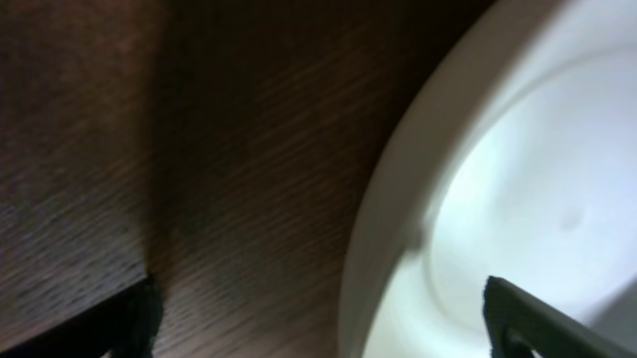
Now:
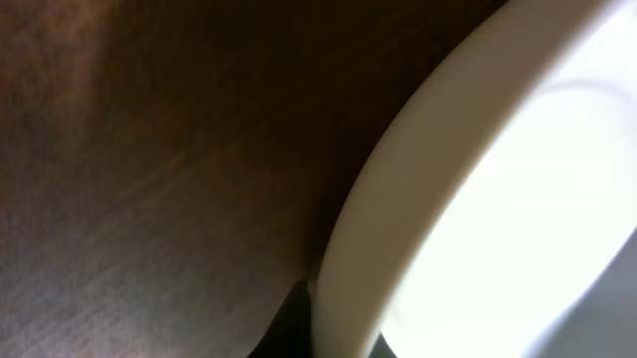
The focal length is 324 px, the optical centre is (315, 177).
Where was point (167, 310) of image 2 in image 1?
[267, 260]
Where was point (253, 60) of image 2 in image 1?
[379, 33]
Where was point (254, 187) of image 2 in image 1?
[359, 151]
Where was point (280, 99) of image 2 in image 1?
[395, 71]
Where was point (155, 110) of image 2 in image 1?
[291, 73]
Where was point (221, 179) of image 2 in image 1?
[333, 141]
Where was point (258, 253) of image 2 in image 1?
[352, 214]
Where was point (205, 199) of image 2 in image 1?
[317, 158]
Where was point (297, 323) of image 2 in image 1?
on the gripper
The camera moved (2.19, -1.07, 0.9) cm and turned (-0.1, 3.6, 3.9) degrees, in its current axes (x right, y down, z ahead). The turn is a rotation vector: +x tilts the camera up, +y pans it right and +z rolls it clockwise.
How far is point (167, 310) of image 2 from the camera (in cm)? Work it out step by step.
Match in image 1: (267, 260)
Lens distortion: small
With the camera's turn undone = (267, 260) rotated by (0.1, -3.6, -3.9) degrees = (252, 264)
Disparity in x = 252 − 167 = 85 px
Pixels from centre = 252 − 315 = -63 px
Depth = (focal length × move right − pixels from centre × move ahead) / disparity = (324 × 2.19 − (-63) × 0.9) / 85 = (709.56 − (-56.7)) / 85 = 766.26 / 85 = 9.0 cm
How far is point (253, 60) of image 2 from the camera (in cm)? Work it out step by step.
Match in image 1: (379, 33)
Lens distortion: small
With the camera's turn undone = (379, 33) rotated by (0.1, -3.6, -3.9) degrees = (348, 30)
Disparity in x = 348 − 253 = 95 px
Pixels from centre = 348 − 315 = 33 px
Depth = (focal length × move right − pixels from centre × move ahead) / disparity = (324 × 2.19 − 33 × 0.9) / 95 = (709.56 − 29.7) / 95 = 679.86 / 95 = 7.2 cm
